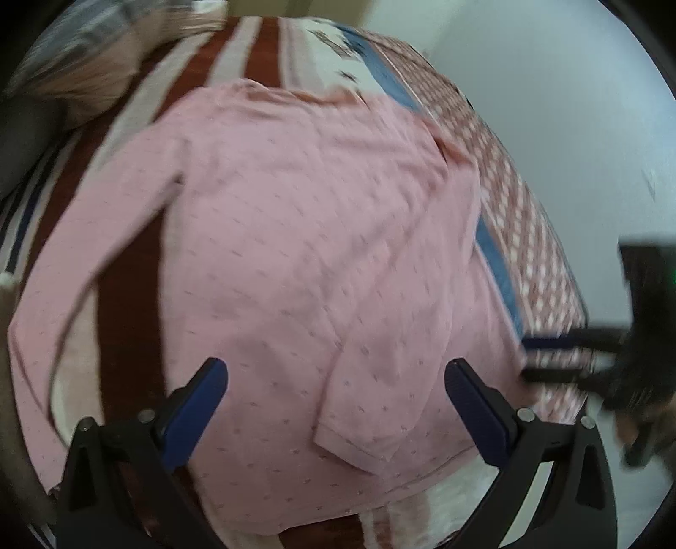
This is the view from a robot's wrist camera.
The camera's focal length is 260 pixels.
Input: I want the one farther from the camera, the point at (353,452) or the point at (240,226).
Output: The point at (240,226) lies farther out.
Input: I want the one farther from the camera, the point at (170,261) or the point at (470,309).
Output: The point at (470,309) lies farther out.
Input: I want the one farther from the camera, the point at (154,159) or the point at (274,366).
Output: The point at (154,159) lies farther out.
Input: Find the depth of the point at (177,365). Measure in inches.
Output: I'd say 6.7 inches.
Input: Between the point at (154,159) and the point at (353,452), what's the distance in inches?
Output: My estimate is 14.4 inches.
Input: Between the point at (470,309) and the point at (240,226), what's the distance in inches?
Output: Somewhere around 10.3 inches.
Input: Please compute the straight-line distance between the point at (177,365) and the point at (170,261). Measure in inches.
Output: Approximately 3.7 inches.
